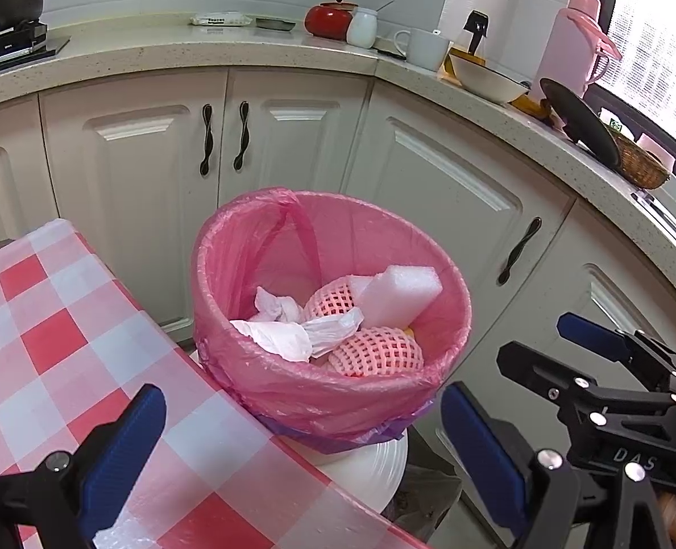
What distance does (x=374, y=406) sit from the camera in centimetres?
22.3

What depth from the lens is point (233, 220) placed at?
1.019 ft

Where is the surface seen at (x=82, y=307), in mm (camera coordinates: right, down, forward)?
(-240, 29, 267)

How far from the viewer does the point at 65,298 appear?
267 mm

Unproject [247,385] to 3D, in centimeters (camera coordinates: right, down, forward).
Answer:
(-6.2, 7.6, 22.8)

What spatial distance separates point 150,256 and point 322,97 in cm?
44.6

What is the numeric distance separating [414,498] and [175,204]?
74.4 centimetres

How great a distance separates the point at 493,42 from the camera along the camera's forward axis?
2.678 feet

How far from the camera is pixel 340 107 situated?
640mm

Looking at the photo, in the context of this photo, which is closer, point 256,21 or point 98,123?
point 98,123

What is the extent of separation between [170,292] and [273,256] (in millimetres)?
417

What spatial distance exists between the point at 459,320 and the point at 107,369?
0.979ft

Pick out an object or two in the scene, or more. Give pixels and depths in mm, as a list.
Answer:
- bin [334, 390]: 203 mm
- tabletop [21, 373]: 198 mm
- white foam block [399, 285]: 296 mm

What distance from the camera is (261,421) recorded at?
244mm

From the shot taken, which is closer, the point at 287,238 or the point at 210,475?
the point at 210,475

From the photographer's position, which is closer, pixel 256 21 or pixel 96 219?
pixel 96 219

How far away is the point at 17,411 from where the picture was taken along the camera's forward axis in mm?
174

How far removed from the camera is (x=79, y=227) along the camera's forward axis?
0.47 metres
